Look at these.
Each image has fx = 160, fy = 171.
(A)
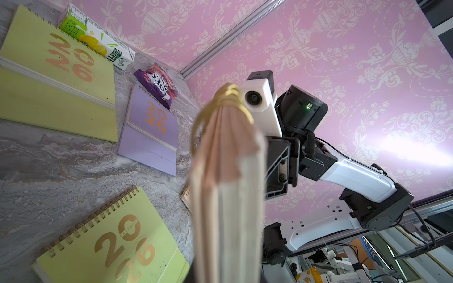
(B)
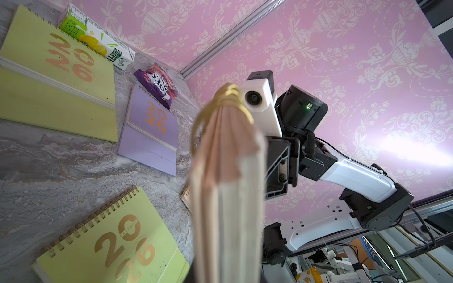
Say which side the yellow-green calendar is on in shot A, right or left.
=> Left.
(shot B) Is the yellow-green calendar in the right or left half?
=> Left.
